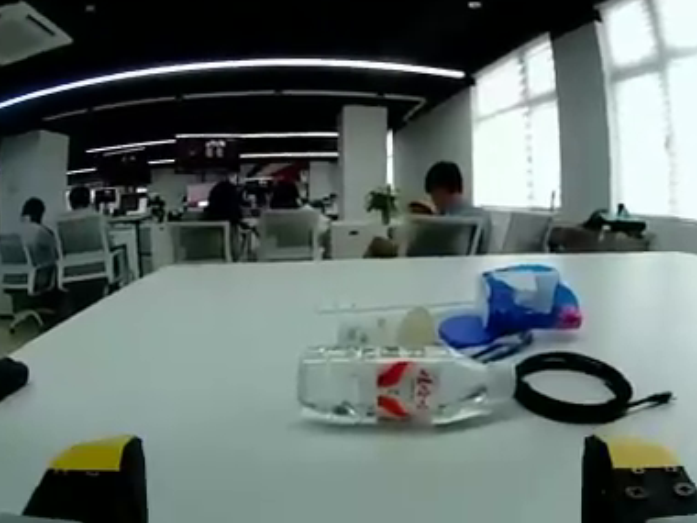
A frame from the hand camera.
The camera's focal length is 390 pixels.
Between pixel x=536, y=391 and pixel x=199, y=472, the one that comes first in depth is pixel x=199, y=472.
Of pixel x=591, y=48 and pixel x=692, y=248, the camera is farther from pixel x=591, y=48.
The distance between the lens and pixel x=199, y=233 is 2.85 m.
